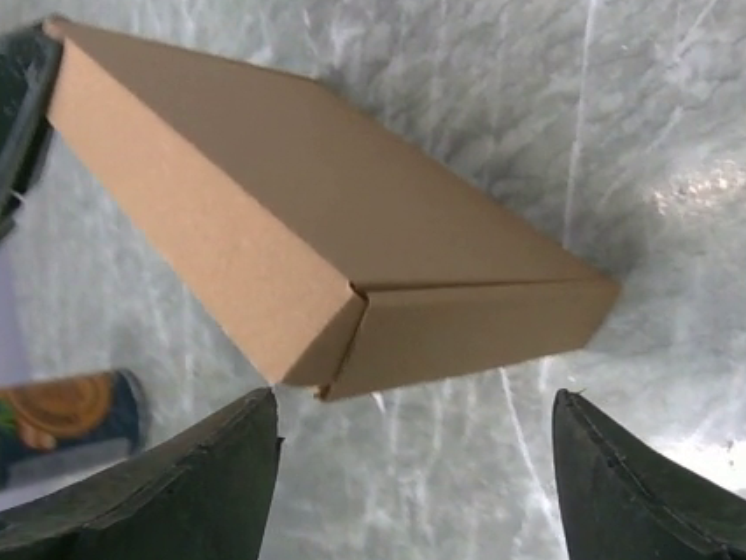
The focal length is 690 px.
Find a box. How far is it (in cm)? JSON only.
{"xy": [361, 273], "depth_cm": 16.2}
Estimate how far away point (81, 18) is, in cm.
52.9
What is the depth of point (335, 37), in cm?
34.3
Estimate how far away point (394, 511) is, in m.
0.350
